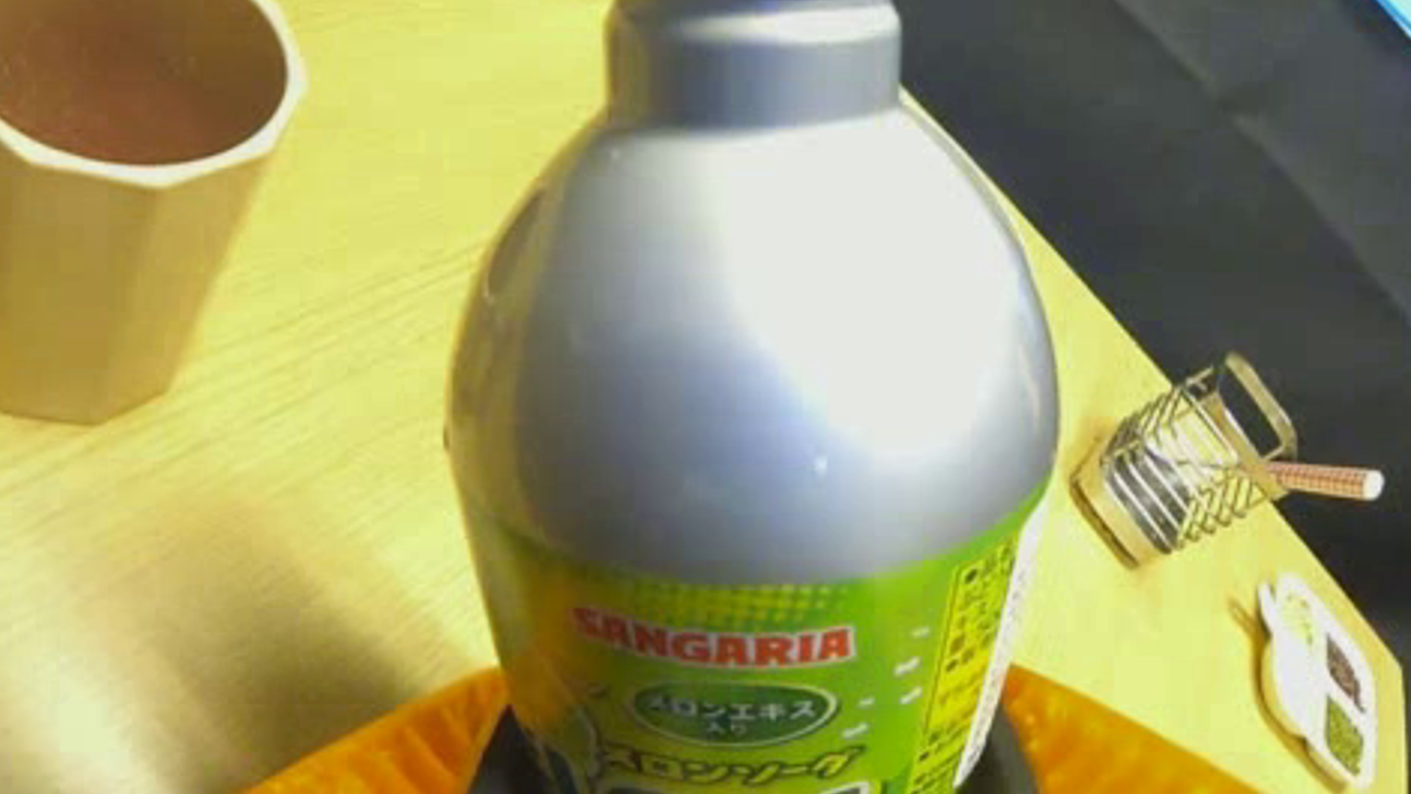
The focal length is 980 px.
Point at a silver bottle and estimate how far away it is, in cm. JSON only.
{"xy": [750, 364], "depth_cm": 7.8}
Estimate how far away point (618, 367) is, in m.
0.079
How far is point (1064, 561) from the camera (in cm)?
42.6
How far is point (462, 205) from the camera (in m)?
0.355
